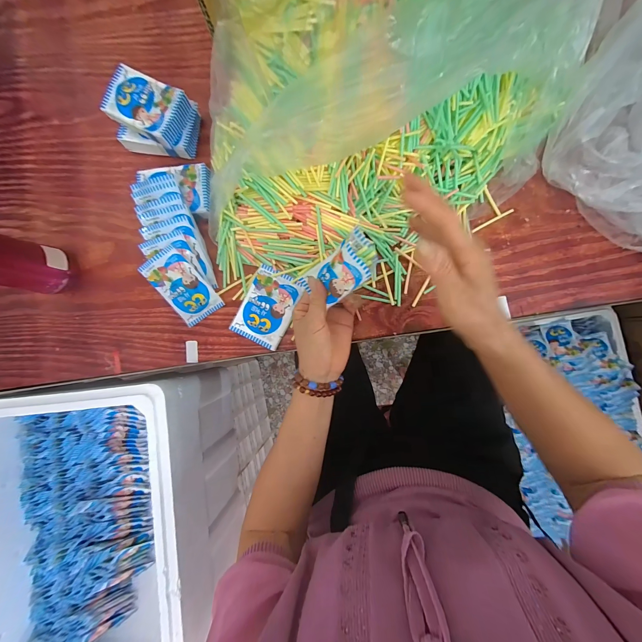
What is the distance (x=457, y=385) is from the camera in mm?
467

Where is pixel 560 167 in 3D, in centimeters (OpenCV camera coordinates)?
(27.8, -17.9, 31.4)

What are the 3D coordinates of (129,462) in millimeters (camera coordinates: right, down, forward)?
(-394, 290, 554)

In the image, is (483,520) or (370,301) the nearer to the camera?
(483,520)

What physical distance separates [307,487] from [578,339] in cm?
77.5

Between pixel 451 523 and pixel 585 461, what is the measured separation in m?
0.15

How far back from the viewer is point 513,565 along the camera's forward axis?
0.659 feet

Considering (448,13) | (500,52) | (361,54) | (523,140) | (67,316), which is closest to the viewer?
(448,13)

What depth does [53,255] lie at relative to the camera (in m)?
0.38

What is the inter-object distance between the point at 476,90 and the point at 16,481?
3.232 ft

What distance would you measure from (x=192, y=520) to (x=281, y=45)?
0.65 meters

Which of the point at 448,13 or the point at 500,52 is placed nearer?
the point at 448,13

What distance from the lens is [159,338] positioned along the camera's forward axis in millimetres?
403

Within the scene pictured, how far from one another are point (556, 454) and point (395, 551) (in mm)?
204

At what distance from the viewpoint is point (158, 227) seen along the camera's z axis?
0.36m

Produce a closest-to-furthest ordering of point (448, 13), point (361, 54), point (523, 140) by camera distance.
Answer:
point (448, 13)
point (361, 54)
point (523, 140)

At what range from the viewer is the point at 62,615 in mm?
502

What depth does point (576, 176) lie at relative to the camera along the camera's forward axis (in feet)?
1.01

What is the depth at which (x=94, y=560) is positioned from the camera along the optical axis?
500 millimetres

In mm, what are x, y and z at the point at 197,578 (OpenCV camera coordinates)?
(-188, 391, 409)

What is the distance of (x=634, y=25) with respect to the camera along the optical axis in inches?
10.34

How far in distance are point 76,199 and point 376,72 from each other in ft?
1.51

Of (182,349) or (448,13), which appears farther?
(182,349)
